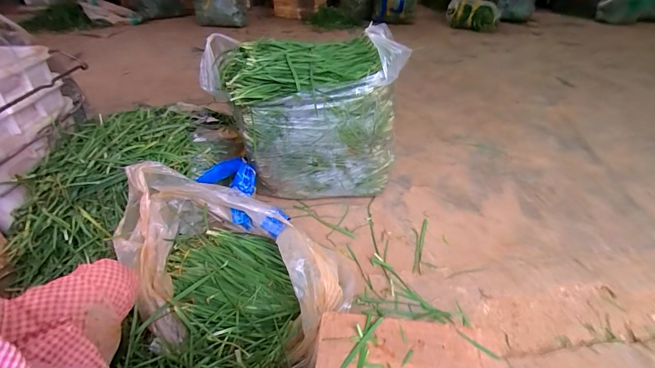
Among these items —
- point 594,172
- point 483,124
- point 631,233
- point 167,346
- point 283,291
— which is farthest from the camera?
point 483,124

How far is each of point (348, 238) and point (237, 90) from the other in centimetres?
56.3

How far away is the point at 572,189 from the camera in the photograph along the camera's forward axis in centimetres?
117.8

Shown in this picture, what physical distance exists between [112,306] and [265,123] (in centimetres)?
55.1

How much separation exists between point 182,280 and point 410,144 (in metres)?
1.095

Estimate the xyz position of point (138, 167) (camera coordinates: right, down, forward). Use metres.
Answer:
(-0.470, -0.041, 0.762)

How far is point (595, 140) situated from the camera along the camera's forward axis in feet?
4.837

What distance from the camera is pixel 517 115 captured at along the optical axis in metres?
1.625

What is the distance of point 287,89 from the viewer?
80.3cm

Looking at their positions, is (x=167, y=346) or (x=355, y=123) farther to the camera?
(x=355, y=123)

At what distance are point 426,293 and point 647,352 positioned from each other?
522mm

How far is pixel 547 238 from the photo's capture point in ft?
3.233

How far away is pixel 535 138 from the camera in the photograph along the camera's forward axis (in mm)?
1473

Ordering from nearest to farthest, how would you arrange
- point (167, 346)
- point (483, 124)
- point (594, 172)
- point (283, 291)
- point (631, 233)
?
point (167, 346), point (283, 291), point (631, 233), point (594, 172), point (483, 124)

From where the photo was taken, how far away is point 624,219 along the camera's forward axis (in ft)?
3.445

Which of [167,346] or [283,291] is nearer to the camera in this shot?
[167,346]

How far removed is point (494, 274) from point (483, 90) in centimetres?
131.2

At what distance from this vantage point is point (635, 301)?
846 mm

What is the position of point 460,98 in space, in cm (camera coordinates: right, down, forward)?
(77.4, -49.7, 178.2)

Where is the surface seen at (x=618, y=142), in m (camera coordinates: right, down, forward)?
(1.381, -0.195, 1.451)

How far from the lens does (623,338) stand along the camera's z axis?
77.1 cm

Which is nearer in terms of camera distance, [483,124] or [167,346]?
[167,346]

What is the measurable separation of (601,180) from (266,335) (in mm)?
1374
